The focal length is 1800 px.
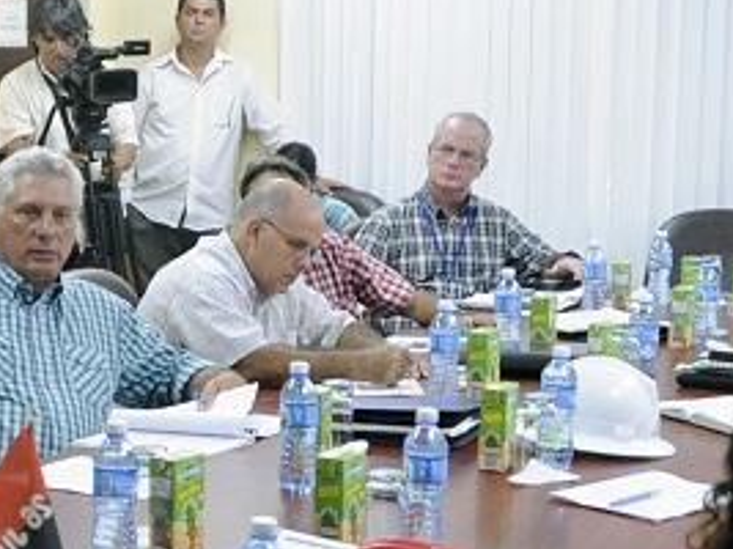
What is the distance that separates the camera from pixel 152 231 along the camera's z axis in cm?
703

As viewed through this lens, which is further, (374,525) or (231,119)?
(231,119)

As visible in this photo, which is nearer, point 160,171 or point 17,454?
point 17,454

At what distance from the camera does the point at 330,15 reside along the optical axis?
718 centimetres

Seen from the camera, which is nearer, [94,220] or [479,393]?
[479,393]

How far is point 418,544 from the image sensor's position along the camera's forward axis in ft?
6.83

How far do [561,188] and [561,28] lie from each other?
0.60 m

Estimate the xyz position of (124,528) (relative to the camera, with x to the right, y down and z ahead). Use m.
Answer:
(-0.33, 0.34, 2.41)

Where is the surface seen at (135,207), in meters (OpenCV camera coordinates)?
(-0.90, -0.26, 7.02)

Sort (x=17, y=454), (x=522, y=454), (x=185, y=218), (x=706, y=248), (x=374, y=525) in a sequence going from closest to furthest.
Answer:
(x=17, y=454)
(x=374, y=525)
(x=522, y=454)
(x=706, y=248)
(x=185, y=218)

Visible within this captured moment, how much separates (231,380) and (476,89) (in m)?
3.59

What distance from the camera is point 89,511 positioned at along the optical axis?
8.78 ft

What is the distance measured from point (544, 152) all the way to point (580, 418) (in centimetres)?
379

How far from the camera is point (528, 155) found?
6.98 metres

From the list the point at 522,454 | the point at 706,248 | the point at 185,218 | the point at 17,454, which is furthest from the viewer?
the point at 185,218

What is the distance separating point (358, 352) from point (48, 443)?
2.66ft

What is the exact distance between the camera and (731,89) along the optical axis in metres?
6.70

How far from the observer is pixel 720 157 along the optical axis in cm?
673

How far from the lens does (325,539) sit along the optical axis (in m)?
2.52

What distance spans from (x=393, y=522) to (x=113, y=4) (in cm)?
515

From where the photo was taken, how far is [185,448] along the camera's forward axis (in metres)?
3.13

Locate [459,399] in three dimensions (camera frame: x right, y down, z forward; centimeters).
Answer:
(18, 24, 340)

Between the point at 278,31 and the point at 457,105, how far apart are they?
0.81m
